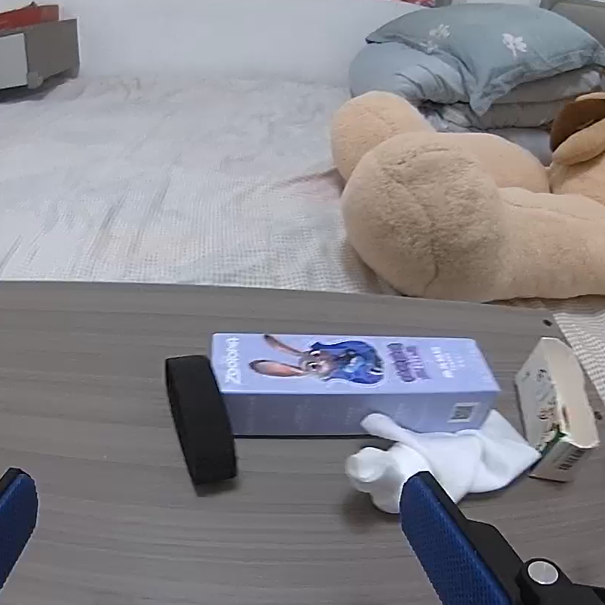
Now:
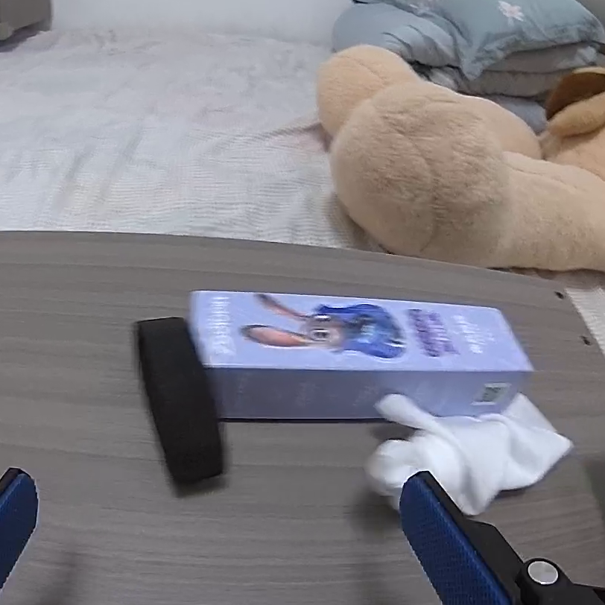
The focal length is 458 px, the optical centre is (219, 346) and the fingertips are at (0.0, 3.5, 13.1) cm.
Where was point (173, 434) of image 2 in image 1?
[195, 444]
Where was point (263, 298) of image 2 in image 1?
[268, 338]
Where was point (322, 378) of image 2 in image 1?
[314, 401]
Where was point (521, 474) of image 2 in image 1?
[490, 479]
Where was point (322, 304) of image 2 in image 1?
[316, 342]
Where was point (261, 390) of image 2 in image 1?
[266, 411]
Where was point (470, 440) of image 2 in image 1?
[442, 451]
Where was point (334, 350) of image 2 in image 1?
[323, 378]
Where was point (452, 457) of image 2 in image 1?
[421, 464]
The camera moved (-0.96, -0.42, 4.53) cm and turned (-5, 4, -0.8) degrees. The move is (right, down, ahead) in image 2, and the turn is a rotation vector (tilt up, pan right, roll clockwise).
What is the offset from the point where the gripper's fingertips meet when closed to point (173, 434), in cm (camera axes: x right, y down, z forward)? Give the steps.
In image 1: (195, 444)
Lens distortion: small
Corrected for the turn = (195, 444) rotated by (5, -4, 0.8) degrees = (162, 403)
Parallax in y = 403 − 434 = -31 px
Pixels from centre = 403 − 346 = 57 px
Depth = (focal length × move down − pixels from centre × move ahead) ÷ parallax = (458 × (-0.42) − 57 × 4.53) ÷ (-31) = (-192.36 − 258.21) ÷ (-31) = -450.57 ÷ (-31) = 14.5 cm
Right of the camera = (x − centre x) × depth ÷ focal length = (173 − 219) × 14.5 ÷ 458 = -1.5 cm
Down from the camera = (y − centre y) × depth ÷ focal length = (434 − 346) × 14.5 ÷ 458 = 2.8 cm
From the fingertips = (right, down, depth) − fingertips = (-1.5, 2.8, 14.5) − (0.0, 3.5, 13.1) = (-1.5, -0.7, 1.4) cm
If I closed now, would that point be between the fingertips? no
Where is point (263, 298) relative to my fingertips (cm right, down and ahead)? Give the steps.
In image 1: (268, 338)
Lens distortion: small
Corrected for the turn = (268, 338) rotated by (5, -4, 0.8) degrees = (236, 298)
Parallax in x = 236 − 263 = -27 px
Pixels from centre = 236 − 219 = 17 px
Depth = (focal length × move right − pixels from centre × move ahead) ÷ parallax = (458 × (-0.96) − 17 × 4.53) ÷ (-27) = (-439.68 − 77.01) ÷ (-27) = -516.69 ÷ (-27) = 19.1 cm
Right of the camera = (x − centre x) × depth ÷ focal length = (263 − 219) × 19.1 ÷ 458 = 1.8 cm
Down from the camera = (y − centre y) × depth ÷ focal length = (298 − 346) × 19.1 ÷ 458 = -2.0 cm
From the fingertips = (right, down, depth) − fingertips = (1.8, -2.0, 19.1) − (0.0, 3.5, 13.1) = (1.8, -5.5, 6.0) cm
If I closed now, would that point be between the fingertips? no
